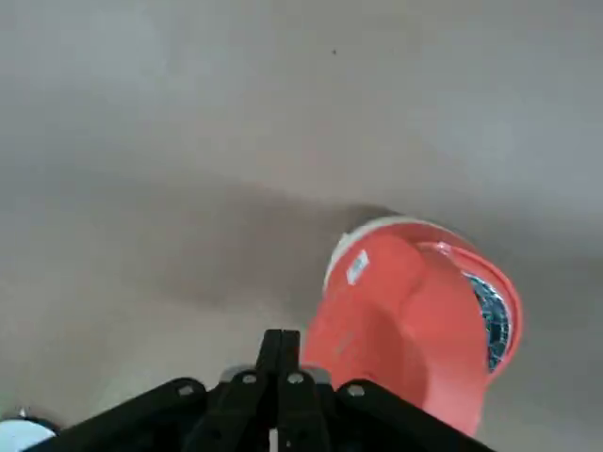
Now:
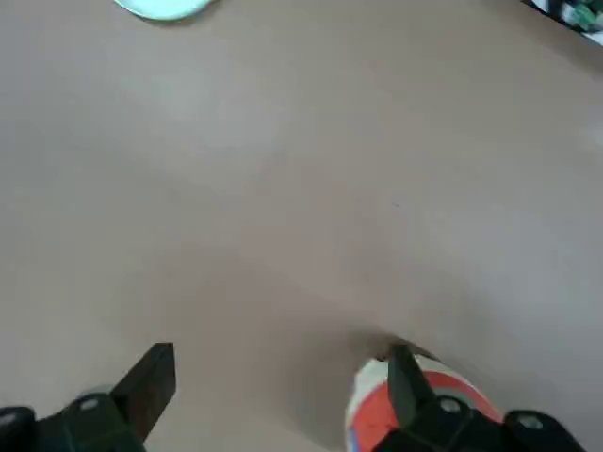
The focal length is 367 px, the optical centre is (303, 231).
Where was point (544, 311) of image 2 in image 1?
[517, 143]
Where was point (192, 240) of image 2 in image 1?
[114, 143]
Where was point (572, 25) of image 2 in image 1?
out of view
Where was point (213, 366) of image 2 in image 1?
[174, 277]
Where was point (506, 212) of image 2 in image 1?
[459, 32]
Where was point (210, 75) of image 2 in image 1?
out of view
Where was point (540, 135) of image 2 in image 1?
out of view
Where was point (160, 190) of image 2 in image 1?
[61, 92]
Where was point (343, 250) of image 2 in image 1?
[281, 118]
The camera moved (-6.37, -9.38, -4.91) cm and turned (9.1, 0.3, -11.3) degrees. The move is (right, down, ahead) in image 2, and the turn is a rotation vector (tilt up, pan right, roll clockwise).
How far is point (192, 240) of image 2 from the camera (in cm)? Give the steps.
Same point in image 1: (114, 143)
Lens distortion: small
With the camera's turn undone = (114, 143) rotated by (-9.1, -0.3, 11.3) degrees = (132, 168)
Parallax in y = 168 - 240 = -72 px
Pixels from centre = 168 - 231 = -63 px
Depth = (focal length * move down - pixels from centre * move ahead) / parallax = (367 * (-9.38) - (-63) * (-4.91)) / (-72) = (-3442.46 - 309.33) / (-72) = -3751.79 / (-72) = 52.1 cm
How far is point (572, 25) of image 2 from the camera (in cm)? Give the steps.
Same point in image 1: out of view, so can't triangulate
Depth by eye ~ 44.3 cm
